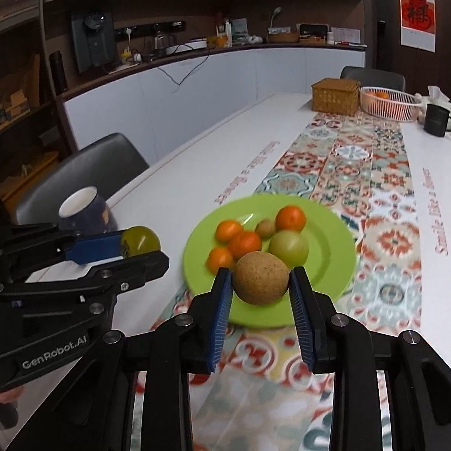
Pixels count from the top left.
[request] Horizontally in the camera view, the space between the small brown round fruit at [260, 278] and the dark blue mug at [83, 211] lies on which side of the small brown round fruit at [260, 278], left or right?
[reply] Left.
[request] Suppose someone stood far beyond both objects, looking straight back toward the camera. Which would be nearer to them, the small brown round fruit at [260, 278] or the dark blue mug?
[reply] The dark blue mug.
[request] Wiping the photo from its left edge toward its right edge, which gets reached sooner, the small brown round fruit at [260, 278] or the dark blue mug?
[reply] The dark blue mug.
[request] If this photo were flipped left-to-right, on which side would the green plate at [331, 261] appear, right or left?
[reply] Left.
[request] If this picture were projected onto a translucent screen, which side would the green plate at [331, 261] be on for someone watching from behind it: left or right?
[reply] Left.
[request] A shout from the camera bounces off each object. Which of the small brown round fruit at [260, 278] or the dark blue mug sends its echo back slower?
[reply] The dark blue mug.
